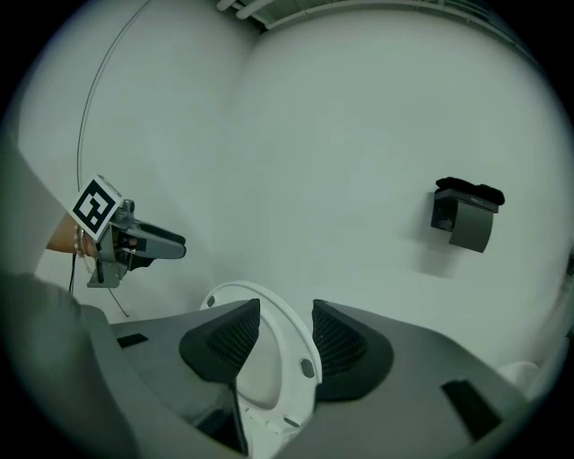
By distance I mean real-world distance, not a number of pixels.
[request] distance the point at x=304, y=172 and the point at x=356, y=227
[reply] 27.8 cm
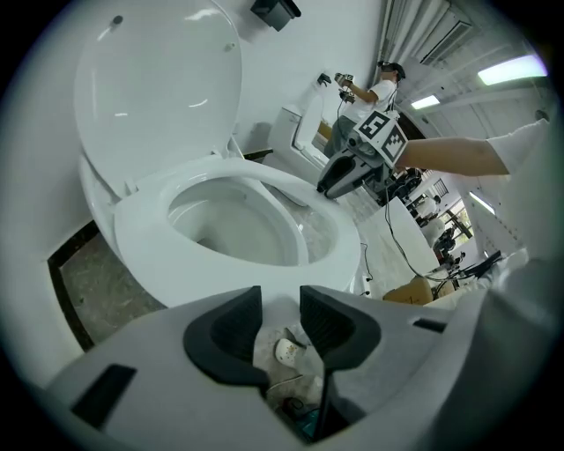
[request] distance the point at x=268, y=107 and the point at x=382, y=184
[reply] 110.9 cm
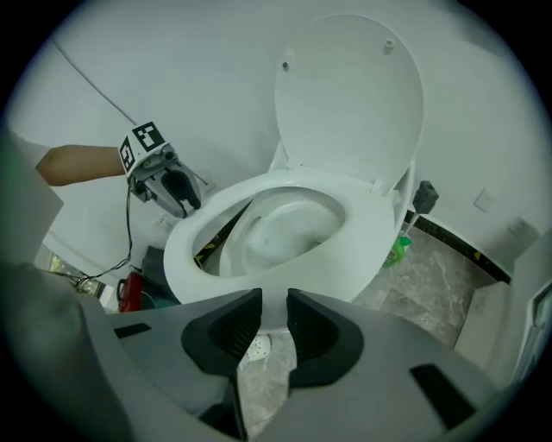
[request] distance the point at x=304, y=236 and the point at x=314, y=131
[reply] 36.0 cm
